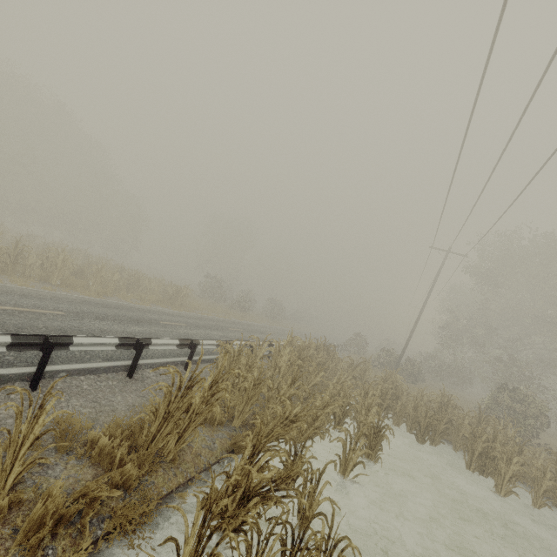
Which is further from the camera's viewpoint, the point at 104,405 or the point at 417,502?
the point at 417,502

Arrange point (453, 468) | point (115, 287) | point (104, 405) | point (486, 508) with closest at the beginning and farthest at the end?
point (104, 405) < point (486, 508) < point (453, 468) < point (115, 287)

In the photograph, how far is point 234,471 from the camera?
409cm

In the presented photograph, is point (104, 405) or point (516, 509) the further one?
point (516, 509)

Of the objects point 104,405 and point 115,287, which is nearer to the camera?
point 104,405

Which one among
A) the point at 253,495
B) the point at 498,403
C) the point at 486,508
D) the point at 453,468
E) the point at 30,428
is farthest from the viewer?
the point at 498,403

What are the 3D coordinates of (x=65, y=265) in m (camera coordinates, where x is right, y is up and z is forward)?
(-10.83, 0.64, 14.18)

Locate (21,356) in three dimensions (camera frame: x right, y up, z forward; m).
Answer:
(-5.15, -1.56, 5.58)

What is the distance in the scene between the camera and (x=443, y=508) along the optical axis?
7.35 m

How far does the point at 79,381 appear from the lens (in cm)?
574

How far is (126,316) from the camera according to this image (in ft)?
38.0

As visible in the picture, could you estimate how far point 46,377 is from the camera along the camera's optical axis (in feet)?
17.7

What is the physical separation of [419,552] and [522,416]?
1318cm

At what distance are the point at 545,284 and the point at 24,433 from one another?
31.5 m

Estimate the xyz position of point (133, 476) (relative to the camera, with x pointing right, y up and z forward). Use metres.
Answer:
(-1.92, -2.62, 3.69)

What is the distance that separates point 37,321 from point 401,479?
11.2m

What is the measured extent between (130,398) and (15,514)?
3044mm

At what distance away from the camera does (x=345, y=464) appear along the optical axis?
6.30m

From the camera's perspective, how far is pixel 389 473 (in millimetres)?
8312

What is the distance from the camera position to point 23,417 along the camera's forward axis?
13.9ft

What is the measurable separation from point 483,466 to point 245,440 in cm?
868

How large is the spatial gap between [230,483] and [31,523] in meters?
1.90
